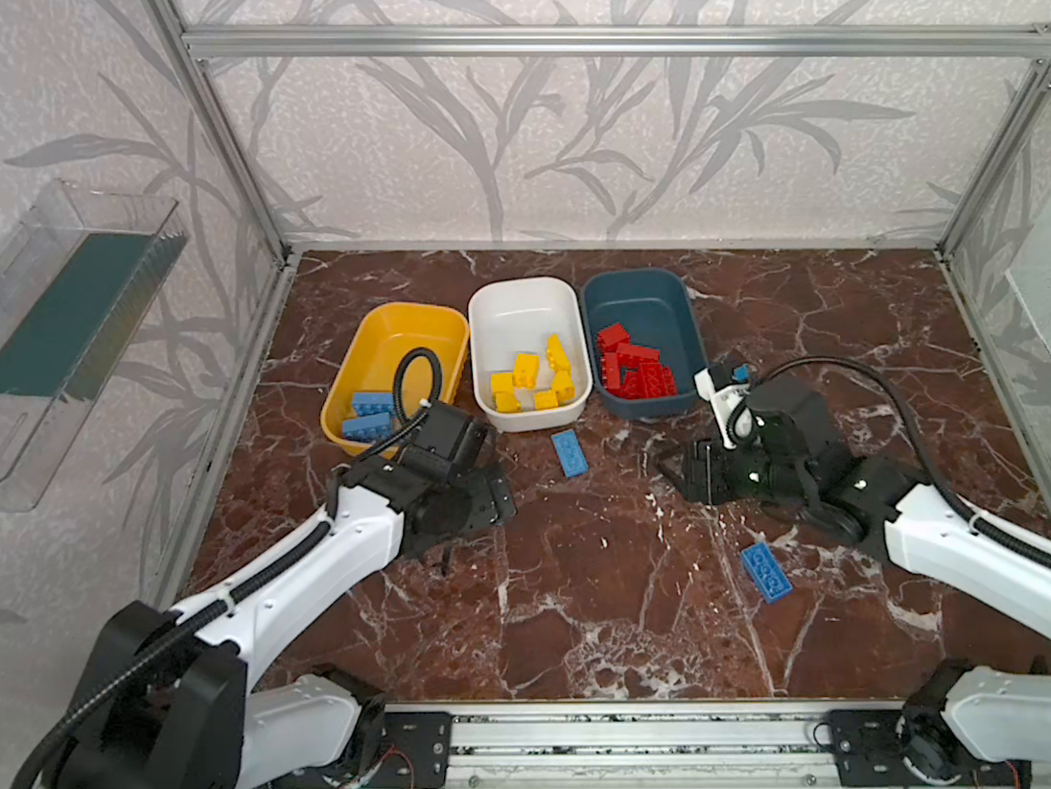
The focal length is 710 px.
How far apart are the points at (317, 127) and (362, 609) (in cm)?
69.7
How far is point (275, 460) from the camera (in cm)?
97.8
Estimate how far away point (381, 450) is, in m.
0.682
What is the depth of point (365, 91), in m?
1.039
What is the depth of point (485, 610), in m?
0.847
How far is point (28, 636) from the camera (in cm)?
72.8
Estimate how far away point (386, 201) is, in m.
1.198
